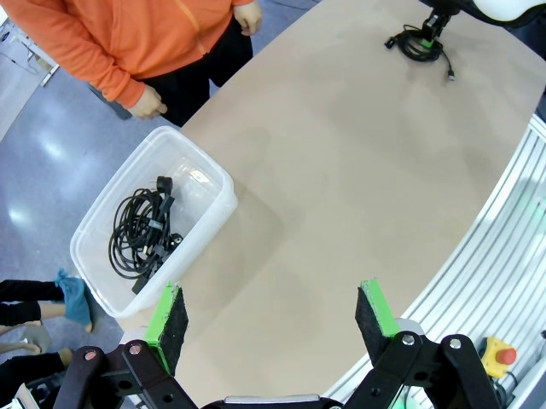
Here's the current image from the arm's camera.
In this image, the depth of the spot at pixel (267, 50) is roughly 67.5 centimetres.
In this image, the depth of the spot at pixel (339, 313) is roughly 51.3 centimetres.
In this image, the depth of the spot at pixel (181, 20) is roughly 57.1 centimetres.
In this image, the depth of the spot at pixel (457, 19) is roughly 59.6 centimetres.
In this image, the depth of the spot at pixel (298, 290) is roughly 53.7 centimetres.
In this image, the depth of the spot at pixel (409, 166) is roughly 54.5 centimetres.
